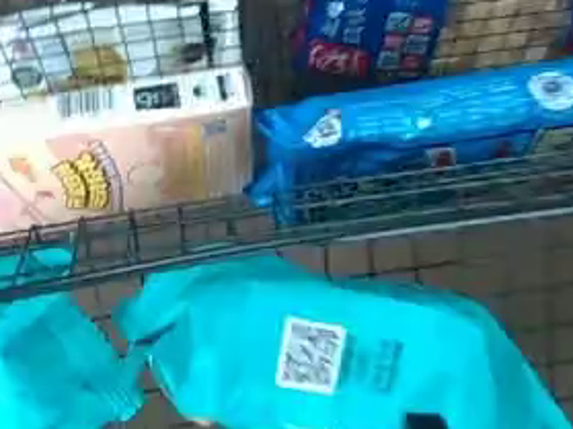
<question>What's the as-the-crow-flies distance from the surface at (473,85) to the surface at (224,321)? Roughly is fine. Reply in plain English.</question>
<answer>About 242 millimeters apart.</answer>
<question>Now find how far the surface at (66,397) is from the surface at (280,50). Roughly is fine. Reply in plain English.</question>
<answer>Roughly 378 millimeters in a straight line.</answer>
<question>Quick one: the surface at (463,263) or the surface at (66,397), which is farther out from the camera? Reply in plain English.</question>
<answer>It would be the surface at (463,263).</answer>
